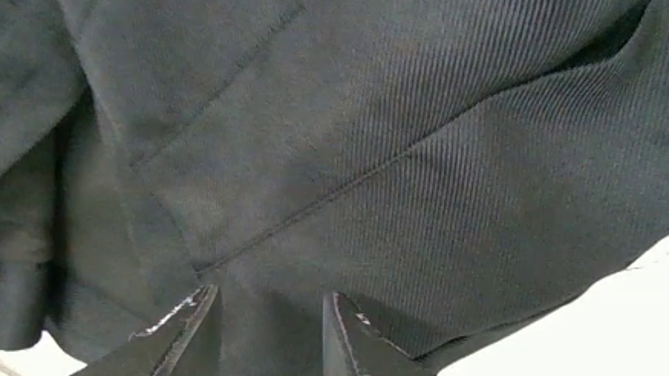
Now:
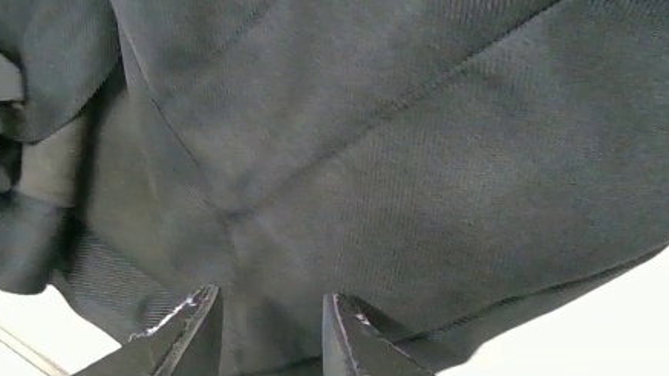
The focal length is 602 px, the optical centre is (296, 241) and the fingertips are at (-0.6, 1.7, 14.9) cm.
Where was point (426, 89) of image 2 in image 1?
[377, 170]
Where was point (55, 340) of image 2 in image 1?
out of view
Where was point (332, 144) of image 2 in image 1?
[296, 212]
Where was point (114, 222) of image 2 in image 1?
[97, 269]
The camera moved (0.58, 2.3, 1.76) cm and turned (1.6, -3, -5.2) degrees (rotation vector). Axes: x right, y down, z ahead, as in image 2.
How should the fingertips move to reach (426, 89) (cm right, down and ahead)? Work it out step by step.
Match in image 1: (377, 170)
Lens distortion: small
Without the rotation = (377, 170) rotated by (-1.6, 3, 5.2) degrees = (414, 196)
Parallax in y = 196 - 89 = 107 px
Pixels from centre = 196 - 241 = -45 px
Depth = (focal length * move down - pixels from centre * move ahead) / parallax = (602 * 2.3 - (-45) * 1.76) / 107 = (1384.6 - (-79.2)) / 107 = 1463.8 / 107 = 13.7 cm
Right of the camera = (x - centre x) * depth / focal length = (426 - 296) * 13.7 / 602 = 3.0 cm
Down from the camera = (y - centre y) * depth / focal length = (89 - 241) * 13.7 / 602 = -3.5 cm
Offset = (right, down, depth) - fingertips = (3.0, -3.5, 13.7) - (-0.6, 1.7, 14.9) = (3.6, -5.2, -1.2) cm
Is that point where the fingertips would close? no
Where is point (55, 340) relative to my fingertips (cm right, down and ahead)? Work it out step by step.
Match in image 1: out of view, so can't triangulate
Depth by eye ~ 27.6 cm
Right of the camera = (x - centre x) * depth / focal length = (55 - 296) * 27.6 / 602 = -11.0 cm
Down from the camera = (y - centre y) * depth / focal length = (340 - 241) * 27.6 / 602 = 4.5 cm
Offset = (right, down, depth) - fingertips = (-11.0, 4.5, 27.6) - (-0.6, 1.7, 14.9) = (-10.4, 2.8, 12.7) cm
Is that point where the fingertips would close? no
